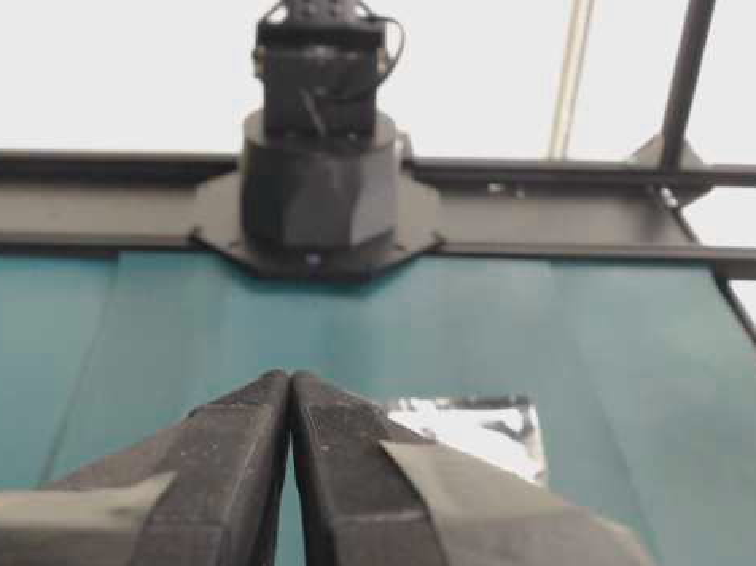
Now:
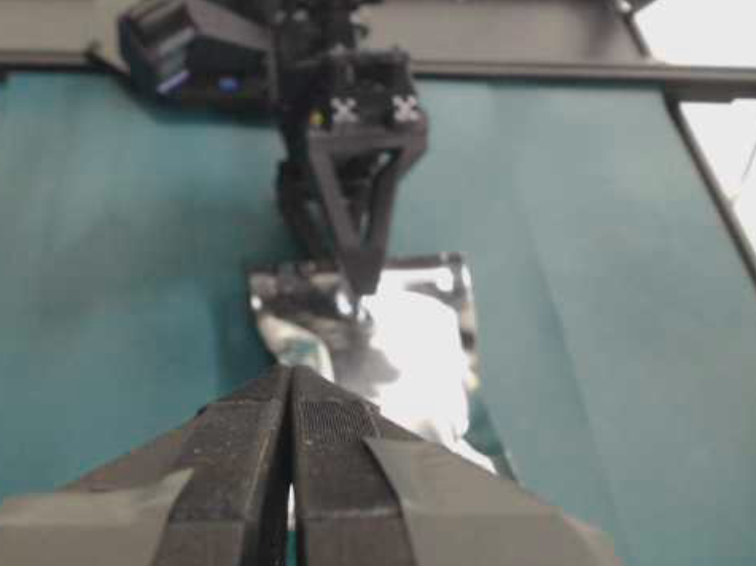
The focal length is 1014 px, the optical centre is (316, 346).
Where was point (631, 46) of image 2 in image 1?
[680, 234]
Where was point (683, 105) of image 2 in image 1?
[732, 282]
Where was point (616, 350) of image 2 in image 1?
[679, 483]
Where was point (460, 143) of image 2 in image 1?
[525, 310]
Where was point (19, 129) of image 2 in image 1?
[130, 295]
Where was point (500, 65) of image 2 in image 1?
[559, 247]
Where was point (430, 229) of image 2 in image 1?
[499, 379]
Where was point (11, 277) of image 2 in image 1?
[121, 412]
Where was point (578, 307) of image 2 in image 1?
[641, 446]
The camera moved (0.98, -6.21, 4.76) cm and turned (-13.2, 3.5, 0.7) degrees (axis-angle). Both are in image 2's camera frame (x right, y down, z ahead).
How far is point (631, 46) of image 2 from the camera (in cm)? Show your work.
Match in image 1: (680, 234)
Lens distortion: small
With the camera's turn undone = (680, 234) rotated by (13.2, -3.5, -0.7) degrees = (626, -13)
Parallax in y = -13 - 46 = -59 px
Pixels from centre = -13 - 346 = -359 px
Depth = (focal length * move down - pixels from centre * move ahead) / parallax = (1014 * (-6.21) - (-359) * 4.76) / (-59) = (-6296.94 - (-1708.84)) / (-59) = -4588.1 / (-59) = 77.8 cm
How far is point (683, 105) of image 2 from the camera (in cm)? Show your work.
Match in image 1: (732, 282)
Lens distortion: small
With the camera's turn undone = (732, 282) rotated by (13.2, -3.5, -0.7) degrees = (675, 39)
Parallax in y = 39 - 105 = -66 px
Pixels from centre = 39 - 346 = -307 px
Depth = (focal length * move down - pixels from centre * move ahead) / parallax = (1014 * (-6.21) - (-307) * 4.76) / (-66) = (-6296.94 - (-1461.32)) / (-66) = -4835.62 / (-66) = 73.3 cm
